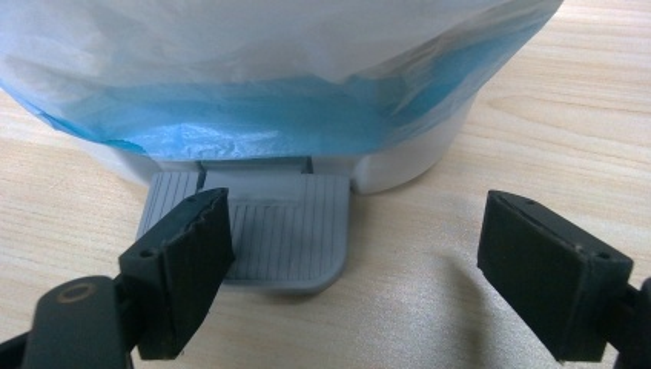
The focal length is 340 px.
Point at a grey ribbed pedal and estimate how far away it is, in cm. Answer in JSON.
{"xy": [287, 206], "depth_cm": 9.8}
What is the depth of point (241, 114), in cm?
8.0
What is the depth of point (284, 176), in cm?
10.3
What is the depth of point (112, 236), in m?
0.123
